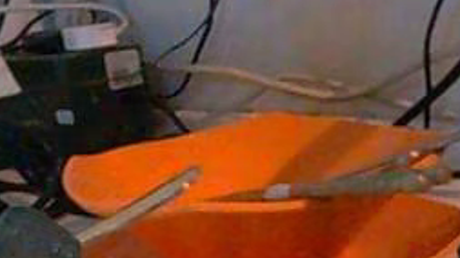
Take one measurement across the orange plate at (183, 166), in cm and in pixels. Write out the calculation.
Real span ≈ 18.0 cm
Opposite edges: (66, 188), (398, 127)
Span in the image = √((398 - 66)² + (188 - 127)²) = 338 px
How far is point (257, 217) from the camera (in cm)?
29.4
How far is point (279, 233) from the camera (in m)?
0.309
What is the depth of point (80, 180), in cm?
38.8
